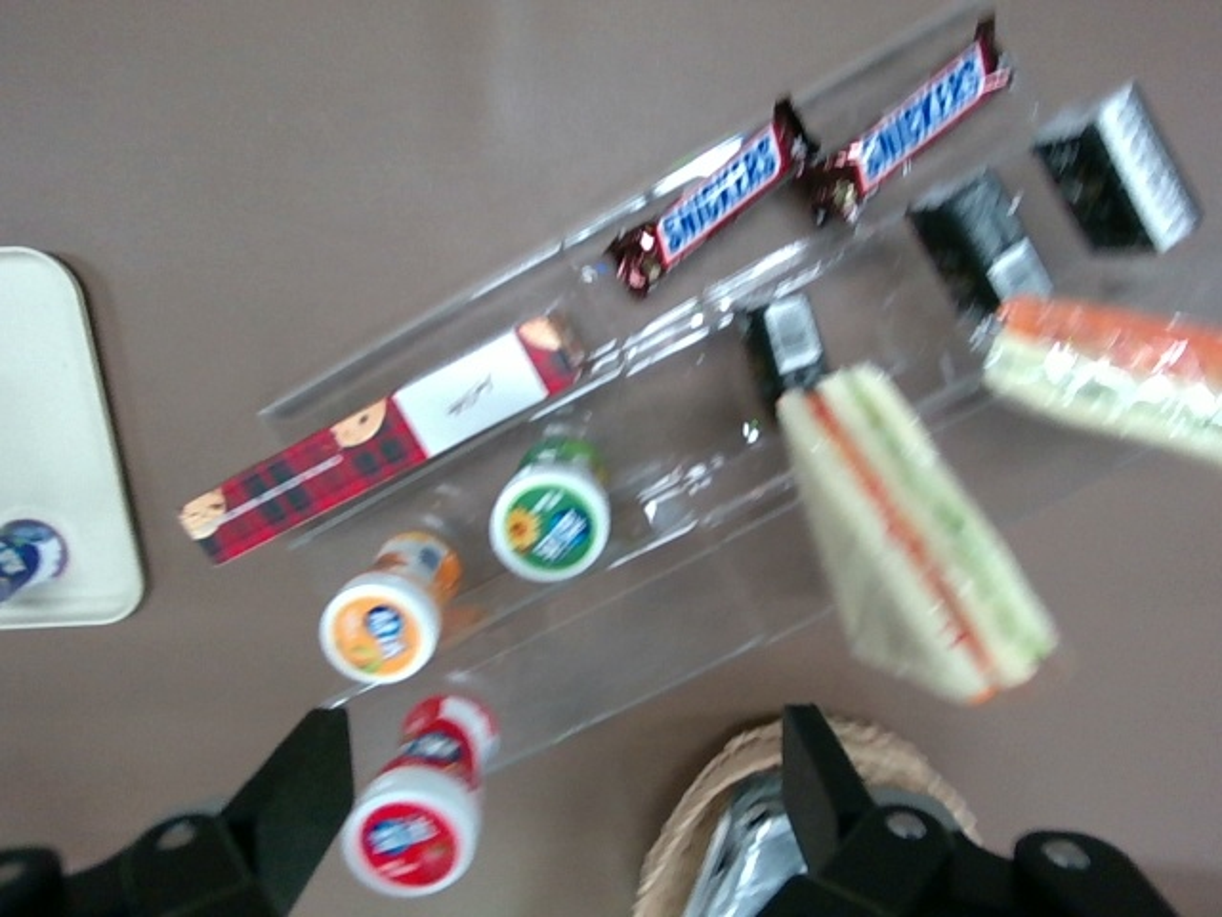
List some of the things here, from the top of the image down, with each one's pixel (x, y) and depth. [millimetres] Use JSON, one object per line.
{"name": "snickers bar", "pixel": [1110, 163], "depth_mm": 338}
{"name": "snickers bar", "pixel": [839, 184], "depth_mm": 433}
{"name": "snickers bar", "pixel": [974, 234], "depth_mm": 342}
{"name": "snickers bar", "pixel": [642, 255], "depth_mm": 442}
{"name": "sandwich", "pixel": [1125, 373], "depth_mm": 303}
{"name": "white tray", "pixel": [58, 447], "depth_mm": 515}
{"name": "blue can", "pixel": [31, 551], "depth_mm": 510}
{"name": "clear plastic tray", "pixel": [709, 560], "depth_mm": 529}
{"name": "sandwich", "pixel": [927, 593], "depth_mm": 287}
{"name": "woven basket", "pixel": [671, 868], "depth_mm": 552}

